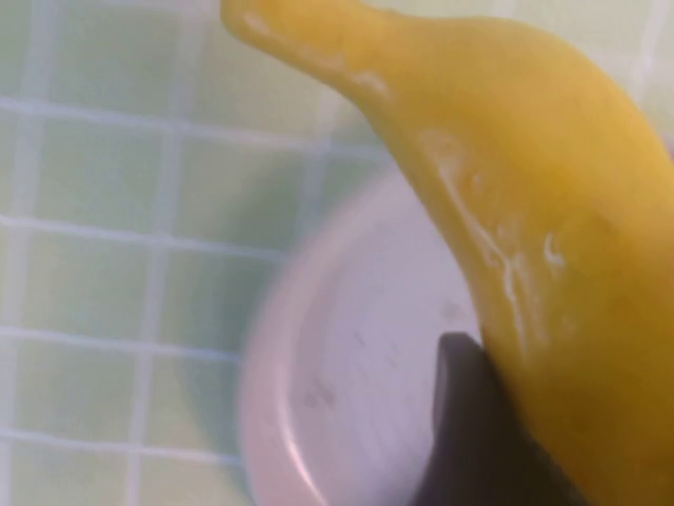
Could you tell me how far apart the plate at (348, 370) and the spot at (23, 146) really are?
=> Roughly 13.5 centimetres
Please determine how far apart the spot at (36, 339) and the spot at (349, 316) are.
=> Roughly 11.4 centimetres
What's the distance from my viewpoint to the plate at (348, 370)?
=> Roughly 22.5 centimetres
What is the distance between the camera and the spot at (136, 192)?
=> Roughly 22.1 centimetres
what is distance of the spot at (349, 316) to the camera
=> Roughly 22.1 centimetres
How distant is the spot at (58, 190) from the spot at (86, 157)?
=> Roughly 1.5 centimetres
